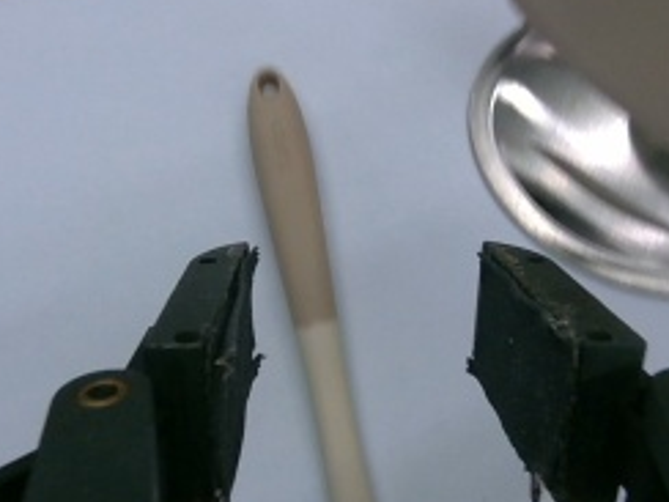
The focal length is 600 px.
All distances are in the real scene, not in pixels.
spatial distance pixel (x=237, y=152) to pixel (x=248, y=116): 1.7 centimeters
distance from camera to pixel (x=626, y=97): 16.6 centimeters
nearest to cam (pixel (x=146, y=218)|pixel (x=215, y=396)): pixel (x=215, y=396)
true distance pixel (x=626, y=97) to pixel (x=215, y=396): 14.6 centimeters
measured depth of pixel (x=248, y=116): 25.5 centimeters
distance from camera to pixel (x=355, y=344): 21.3 centimeters
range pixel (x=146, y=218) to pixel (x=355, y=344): 9.8 centimeters
